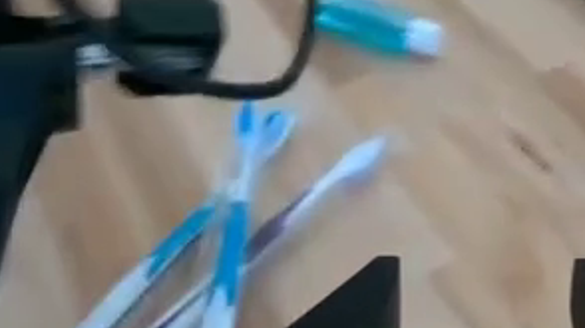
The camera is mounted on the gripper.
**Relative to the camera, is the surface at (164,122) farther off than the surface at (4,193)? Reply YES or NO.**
YES

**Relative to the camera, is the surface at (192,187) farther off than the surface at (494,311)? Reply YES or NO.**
YES

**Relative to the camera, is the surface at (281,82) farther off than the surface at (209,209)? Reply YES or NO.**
YES

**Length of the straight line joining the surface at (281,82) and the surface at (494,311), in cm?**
around 20.4 cm

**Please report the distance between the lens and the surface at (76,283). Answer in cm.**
around 34.6 cm

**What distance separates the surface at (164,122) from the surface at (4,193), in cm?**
around 20.5 cm

